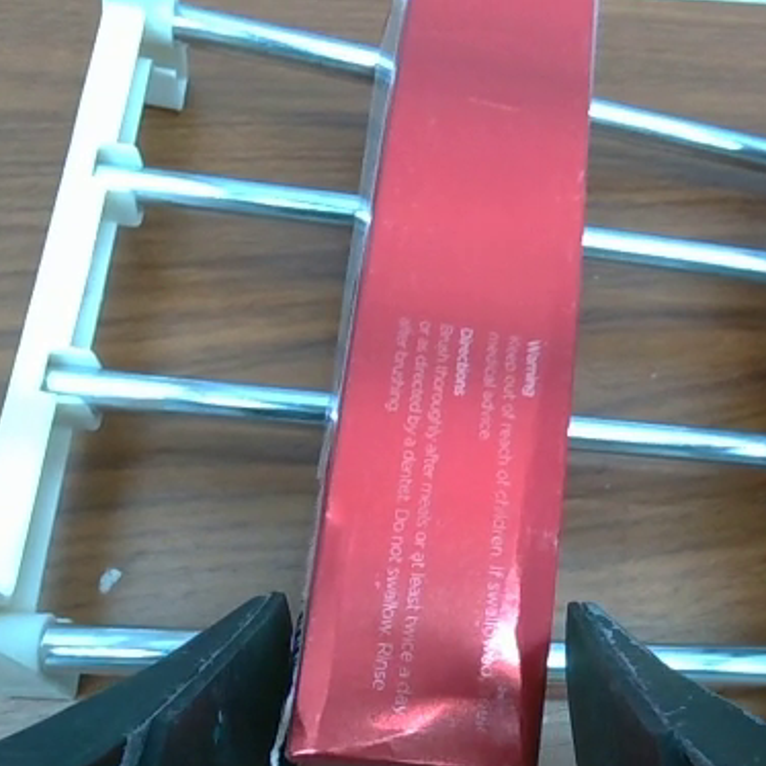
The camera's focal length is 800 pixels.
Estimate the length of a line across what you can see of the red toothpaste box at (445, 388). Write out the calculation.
Physical span ≈ 3.9 cm
Opposite edges: (341, 377), (569, 402)
Apparent span = √((569 - 341)² + (402 - 377)²) = 229 px
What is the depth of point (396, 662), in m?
0.12
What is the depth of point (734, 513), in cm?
22.4
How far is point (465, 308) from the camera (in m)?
0.14
